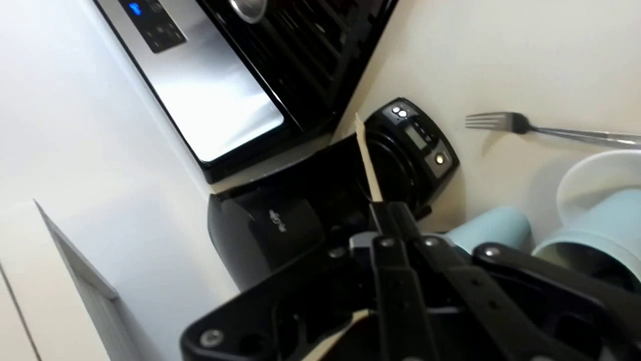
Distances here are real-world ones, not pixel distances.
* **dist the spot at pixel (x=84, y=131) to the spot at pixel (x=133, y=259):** 11.0 inches
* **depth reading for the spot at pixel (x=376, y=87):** 24.4 inches
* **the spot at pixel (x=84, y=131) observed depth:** 28.0 inches
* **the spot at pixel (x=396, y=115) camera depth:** 22.0 inches
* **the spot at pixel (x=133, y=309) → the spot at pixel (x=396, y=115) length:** 20.5 inches
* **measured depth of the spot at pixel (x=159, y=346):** 22.9 inches
